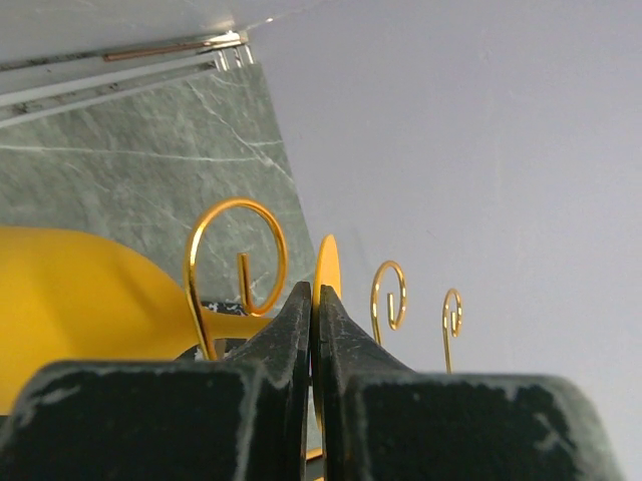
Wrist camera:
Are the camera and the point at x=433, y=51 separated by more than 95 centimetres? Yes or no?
no

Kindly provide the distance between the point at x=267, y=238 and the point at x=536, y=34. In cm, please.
40.5 centimetres

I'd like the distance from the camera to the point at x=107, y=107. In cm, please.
38.1 centimetres

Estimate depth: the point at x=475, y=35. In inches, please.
15.9 inches

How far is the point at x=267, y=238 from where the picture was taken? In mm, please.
582 millimetres

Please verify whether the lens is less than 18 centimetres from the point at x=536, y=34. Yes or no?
no

